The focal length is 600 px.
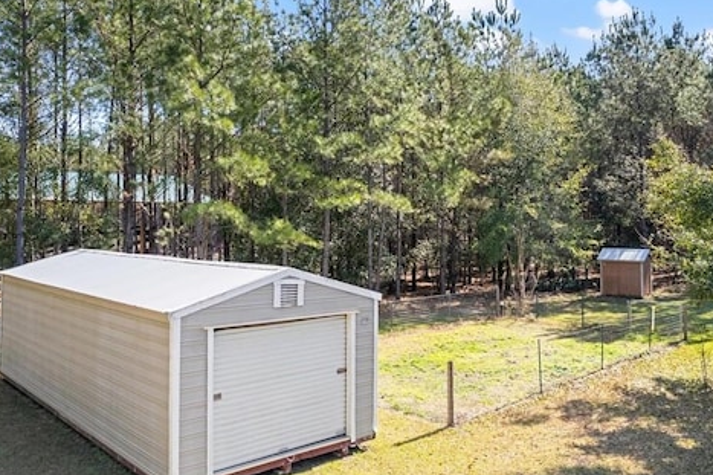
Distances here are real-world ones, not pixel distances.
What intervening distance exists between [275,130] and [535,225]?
8.85 metres

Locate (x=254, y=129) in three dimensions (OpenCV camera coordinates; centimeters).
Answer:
(-245, -260, 1459)

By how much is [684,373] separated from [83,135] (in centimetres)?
1479

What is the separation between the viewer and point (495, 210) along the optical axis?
61.5 feet

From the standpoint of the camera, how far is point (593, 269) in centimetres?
2400

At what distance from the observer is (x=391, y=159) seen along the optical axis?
15.6 meters

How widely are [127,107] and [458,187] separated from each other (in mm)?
9106

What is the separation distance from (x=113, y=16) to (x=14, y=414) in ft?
32.5

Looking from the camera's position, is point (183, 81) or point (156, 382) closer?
point (156, 382)

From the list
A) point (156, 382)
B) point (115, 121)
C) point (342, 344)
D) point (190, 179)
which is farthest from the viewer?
point (190, 179)

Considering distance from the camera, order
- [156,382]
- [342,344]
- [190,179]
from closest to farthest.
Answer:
[156,382], [342,344], [190,179]

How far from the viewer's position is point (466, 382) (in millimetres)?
9782

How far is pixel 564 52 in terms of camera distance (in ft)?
102

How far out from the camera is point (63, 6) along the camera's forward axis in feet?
48.3

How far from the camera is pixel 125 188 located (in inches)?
588

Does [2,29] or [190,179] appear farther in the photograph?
[190,179]

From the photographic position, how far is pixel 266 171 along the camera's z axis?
13321 millimetres

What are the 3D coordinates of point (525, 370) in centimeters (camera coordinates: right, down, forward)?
(298, 233, 1045)

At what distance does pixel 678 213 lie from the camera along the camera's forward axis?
9.51 metres

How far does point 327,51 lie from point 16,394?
33.0ft

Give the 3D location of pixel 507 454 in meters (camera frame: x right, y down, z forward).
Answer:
(1.72, 2.47, 6.77)

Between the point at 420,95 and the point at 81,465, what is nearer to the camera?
the point at 81,465

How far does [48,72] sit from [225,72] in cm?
537
